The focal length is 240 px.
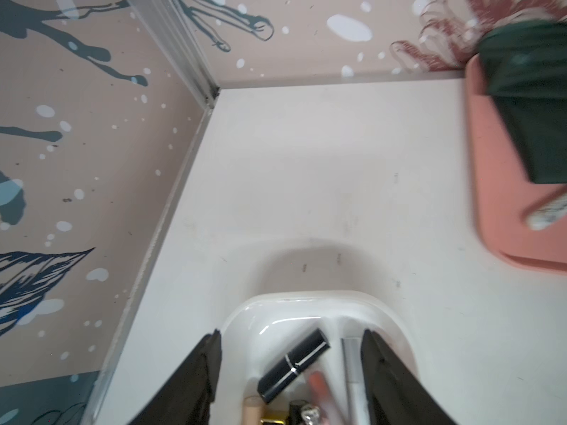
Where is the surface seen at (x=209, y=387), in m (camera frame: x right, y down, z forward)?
(-0.026, 0.057, 0.086)

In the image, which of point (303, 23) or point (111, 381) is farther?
point (303, 23)

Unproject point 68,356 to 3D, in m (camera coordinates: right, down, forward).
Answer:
(-0.264, 0.166, 0.306)

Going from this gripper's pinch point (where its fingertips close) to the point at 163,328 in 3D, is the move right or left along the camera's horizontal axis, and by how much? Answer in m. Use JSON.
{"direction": "left", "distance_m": 0.145}

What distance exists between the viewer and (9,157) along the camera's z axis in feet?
0.79

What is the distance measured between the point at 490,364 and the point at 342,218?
0.18 m

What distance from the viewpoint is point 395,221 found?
0.27m

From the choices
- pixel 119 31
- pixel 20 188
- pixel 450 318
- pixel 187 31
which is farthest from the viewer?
pixel 187 31

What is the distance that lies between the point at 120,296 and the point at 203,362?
0.36 metres

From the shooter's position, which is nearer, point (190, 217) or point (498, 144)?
point (498, 144)

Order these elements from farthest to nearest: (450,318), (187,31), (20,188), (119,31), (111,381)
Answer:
(187,31) → (119,31) → (111,381) → (20,188) → (450,318)

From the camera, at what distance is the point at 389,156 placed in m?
0.30

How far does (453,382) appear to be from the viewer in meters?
0.20

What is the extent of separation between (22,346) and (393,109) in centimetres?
50.6

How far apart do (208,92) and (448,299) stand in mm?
480

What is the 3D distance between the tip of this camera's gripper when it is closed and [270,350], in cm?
17.5

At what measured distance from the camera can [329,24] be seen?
1.109 ft

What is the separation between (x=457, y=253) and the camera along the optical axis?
0.24 m

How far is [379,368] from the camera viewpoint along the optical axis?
0.08 meters

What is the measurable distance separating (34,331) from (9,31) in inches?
11.25

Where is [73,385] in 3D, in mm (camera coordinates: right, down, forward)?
(-264, 204, 314)

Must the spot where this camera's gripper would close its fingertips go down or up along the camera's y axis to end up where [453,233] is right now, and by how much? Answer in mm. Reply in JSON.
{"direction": "up", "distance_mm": 28}

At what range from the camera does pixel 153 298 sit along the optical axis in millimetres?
309

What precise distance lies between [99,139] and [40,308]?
7.67 inches

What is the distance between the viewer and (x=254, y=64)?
1.370ft

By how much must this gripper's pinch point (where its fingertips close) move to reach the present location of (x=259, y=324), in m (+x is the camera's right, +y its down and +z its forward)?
(-0.028, 0.061, 0.157)
